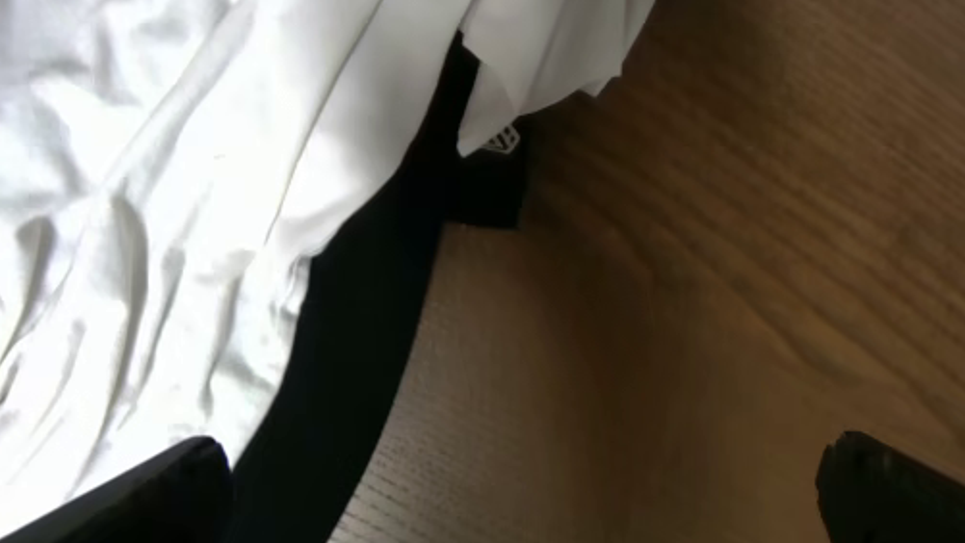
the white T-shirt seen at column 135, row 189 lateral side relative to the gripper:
left
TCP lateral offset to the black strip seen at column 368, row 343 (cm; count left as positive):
5.9
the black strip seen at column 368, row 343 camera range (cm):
23.4
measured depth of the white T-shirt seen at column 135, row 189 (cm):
19.8
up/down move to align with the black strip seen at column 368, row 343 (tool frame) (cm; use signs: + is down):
6.3
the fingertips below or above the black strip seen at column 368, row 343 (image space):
below
